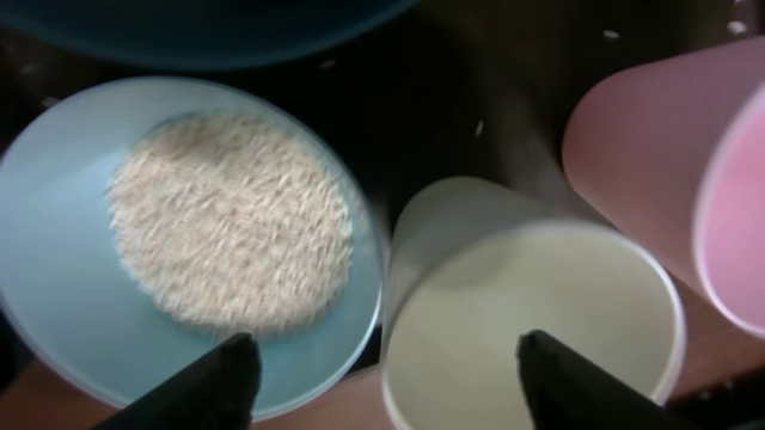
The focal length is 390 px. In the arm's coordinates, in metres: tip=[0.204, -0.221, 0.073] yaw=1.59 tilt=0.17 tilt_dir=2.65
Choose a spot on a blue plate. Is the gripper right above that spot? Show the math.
Blue plate: at (91, 324)
Going straight down, the gripper lands at: (382, 352)
Gap right in the picture ≈ -0.101 m
Gap up in the picture ≈ -0.020 m, after correcting for the viewing angle (in raw pixels, the point is above the landing spot)
Picture right, in the arm's axes = (cos(yaw), sin(yaw)) = (cos(1.59), sin(1.59)) = (-0.019, 1.000)
Picture up, in the arm's axes = (-sin(yaw), cos(yaw)) = (-1.000, -0.019)
Move = gap right * picture right + gap up * picture up = -0.101 * (-0.019, 1.000) + (-0.020) * (-1.000, -0.019) = (0.022, -0.101) m
Goal = tip + move = (0.204, -0.221) + (0.022, -0.101) = (0.226, -0.322) m
Distance to move = sqrt(0.022^2 + (-0.101)^2) = 0.103 m
Lined up (within 0.02 m)? 0.103 >= 0.02, so no
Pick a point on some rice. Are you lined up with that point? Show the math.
Rice: at (232, 221)
Going straight down, the gripper lands at: (382, 352)
Gap right in the picture ≈ -0.054 m
Gap up in the picture ≈ 0.011 m
Picture right, in the arm's axes = (cos(yaw), sin(yaw)) = (cos(1.59), sin(1.59)) = (-0.019, 1.000)
Picture up, in the arm's axes = (-sin(yaw), cos(yaw)) = (-1.000, -0.019)
Move = gap right * picture right + gap up * picture up = -0.054 * (-0.019, 1.000) + 0.011 * (-1.000, -0.019) = (-0.010, -0.054) m
Goal = tip + move = (0.204, -0.221) + (-0.010, -0.054) = (0.194, -0.275) m
Distance to move = sqrt((-0.010)^2 + (-0.054)^2) = 0.055 m
Lined up (within 0.02 m)? 0.055 >= 0.02, so no
